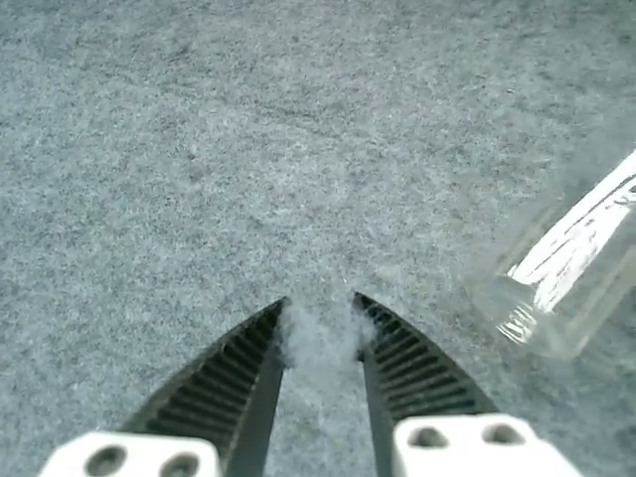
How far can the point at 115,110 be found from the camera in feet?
0.798

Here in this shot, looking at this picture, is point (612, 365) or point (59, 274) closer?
point (612, 365)

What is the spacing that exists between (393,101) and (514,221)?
0.268 ft

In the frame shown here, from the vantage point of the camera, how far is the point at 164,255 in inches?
7.90

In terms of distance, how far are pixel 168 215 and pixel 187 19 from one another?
13.3 centimetres

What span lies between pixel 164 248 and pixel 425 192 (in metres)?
0.119

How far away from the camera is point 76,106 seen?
24.9 cm

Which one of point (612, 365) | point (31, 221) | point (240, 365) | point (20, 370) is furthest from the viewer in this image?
point (31, 221)

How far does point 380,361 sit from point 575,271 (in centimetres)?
10.7

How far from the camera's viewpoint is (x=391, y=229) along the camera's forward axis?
0.189 meters

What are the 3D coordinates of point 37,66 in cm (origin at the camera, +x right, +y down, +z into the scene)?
(-16.8, -10.3, 26.8)

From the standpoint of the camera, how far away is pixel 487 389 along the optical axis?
158mm

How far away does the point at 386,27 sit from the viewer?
241mm

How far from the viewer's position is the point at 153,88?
9.70 inches

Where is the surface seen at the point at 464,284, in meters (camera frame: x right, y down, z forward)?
(0.057, 0.018, 0.175)

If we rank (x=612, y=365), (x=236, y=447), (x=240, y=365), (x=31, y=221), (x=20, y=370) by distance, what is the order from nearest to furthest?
(x=236, y=447)
(x=240, y=365)
(x=612, y=365)
(x=20, y=370)
(x=31, y=221)

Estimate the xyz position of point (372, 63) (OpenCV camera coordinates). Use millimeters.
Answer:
(28, -90, 231)

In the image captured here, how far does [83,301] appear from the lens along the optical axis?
19.7cm

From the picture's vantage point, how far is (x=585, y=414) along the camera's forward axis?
15.1 cm

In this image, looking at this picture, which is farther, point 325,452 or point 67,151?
point 67,151

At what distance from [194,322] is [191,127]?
0.339ft

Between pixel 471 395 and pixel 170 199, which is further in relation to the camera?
pixel 170 199

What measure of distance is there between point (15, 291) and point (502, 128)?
0.760ft
